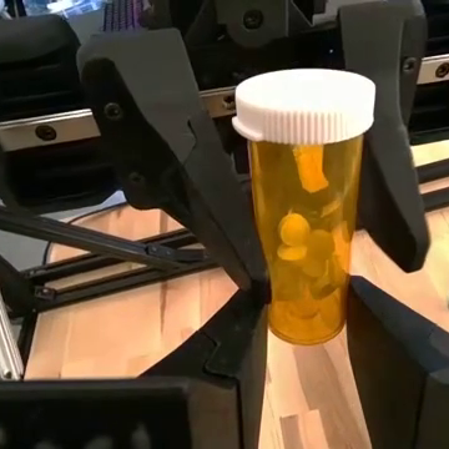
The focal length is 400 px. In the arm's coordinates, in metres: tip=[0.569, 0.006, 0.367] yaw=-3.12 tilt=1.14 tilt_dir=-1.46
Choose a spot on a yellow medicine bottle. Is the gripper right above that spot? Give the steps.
Yellow medicine bottle: pixel (304, 106)
Where the gripper would land: (308, 293)
Offset right in the image: about 0.006 m
Offset up in the image: about 0.007 m
Image right, in the arm's axes = (cos(yaw), sin(yaw)) = (cos(-3.12), sin(-3.12)) = (-1.000, -0.022)
Image up, in the arm's axes = (-sin(yaw), cos(yaw)) = (0.022, -1.000)
Move = offset right * image right + offset up * image up = 0.006 * (-1.000, -0.022) + 0.007 * (0.022, -1.000) = (-0.006, -0.007) m
Target = tip + move = (0.569, 0.006) + (-0.006, -0.007) = (0.563, -0.001) m
Length of the move = sqrt((-0.006)^2 + (-0.007)^2) = 0.009 m
Lined up (within 0.02 m)? 0.009 < 0.02, so yes
